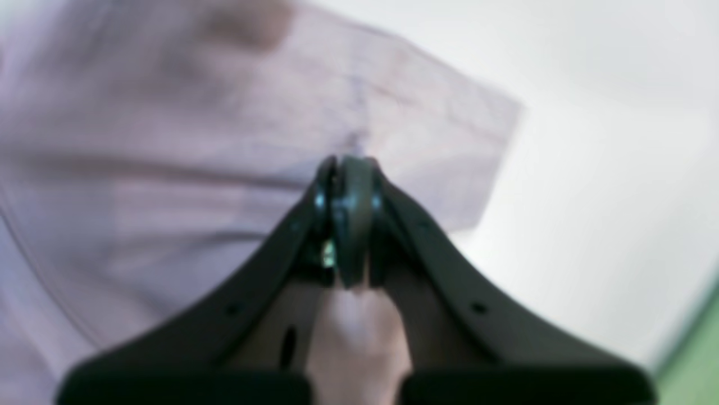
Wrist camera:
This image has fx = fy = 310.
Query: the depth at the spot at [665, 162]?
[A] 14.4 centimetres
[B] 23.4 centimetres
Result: [A]
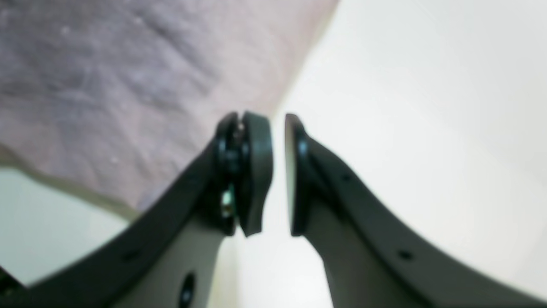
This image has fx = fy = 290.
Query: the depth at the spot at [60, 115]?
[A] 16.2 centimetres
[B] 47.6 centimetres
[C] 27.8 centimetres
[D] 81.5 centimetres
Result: [A]
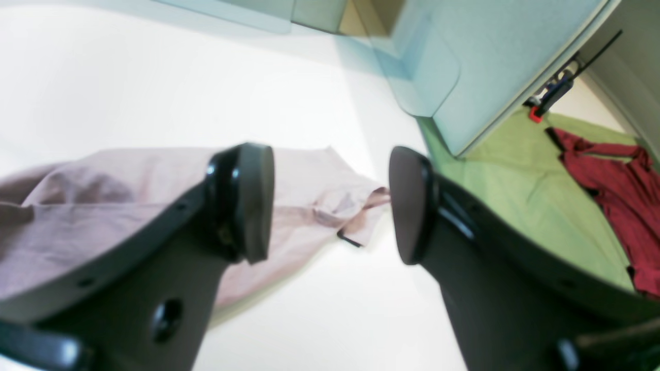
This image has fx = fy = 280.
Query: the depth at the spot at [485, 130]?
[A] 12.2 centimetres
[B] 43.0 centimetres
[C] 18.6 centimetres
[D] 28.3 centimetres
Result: [B]
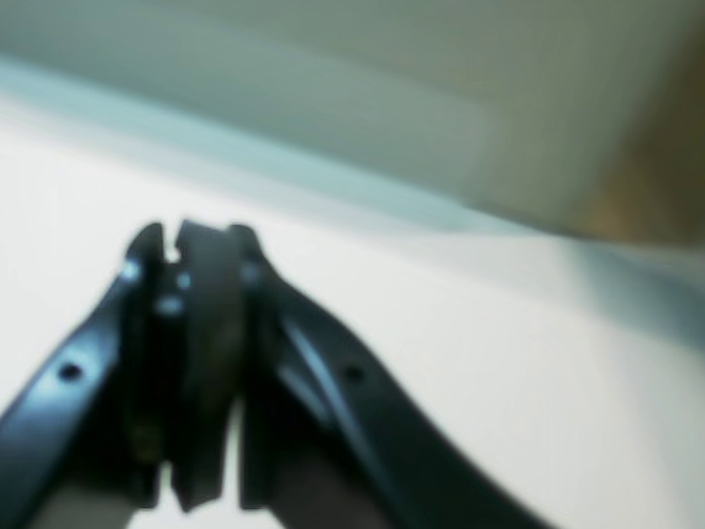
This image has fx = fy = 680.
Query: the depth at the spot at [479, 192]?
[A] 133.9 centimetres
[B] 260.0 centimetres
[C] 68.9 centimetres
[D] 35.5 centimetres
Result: [C]
